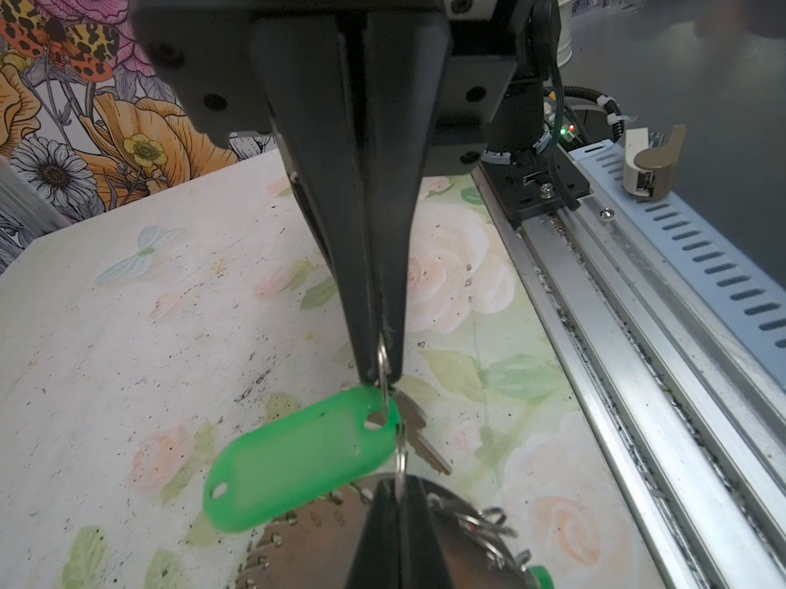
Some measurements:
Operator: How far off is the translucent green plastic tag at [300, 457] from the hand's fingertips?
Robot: 2.6 centimetres
